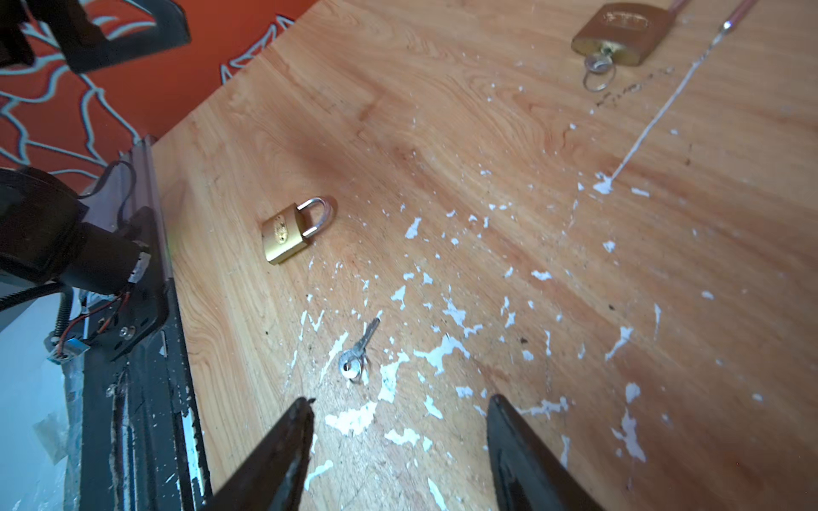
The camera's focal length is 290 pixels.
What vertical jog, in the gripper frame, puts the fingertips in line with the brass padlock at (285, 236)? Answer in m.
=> Down by 0.025 m
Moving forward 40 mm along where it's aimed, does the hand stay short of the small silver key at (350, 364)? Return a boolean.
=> True
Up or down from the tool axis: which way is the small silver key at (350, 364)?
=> Down
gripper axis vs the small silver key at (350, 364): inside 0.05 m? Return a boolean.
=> False
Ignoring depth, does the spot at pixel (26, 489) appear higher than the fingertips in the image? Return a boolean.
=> False
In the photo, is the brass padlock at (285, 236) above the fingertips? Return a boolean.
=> True
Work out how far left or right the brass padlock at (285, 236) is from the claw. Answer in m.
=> Left by 0.103 m
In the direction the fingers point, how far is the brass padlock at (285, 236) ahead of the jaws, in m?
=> ~0.182 m
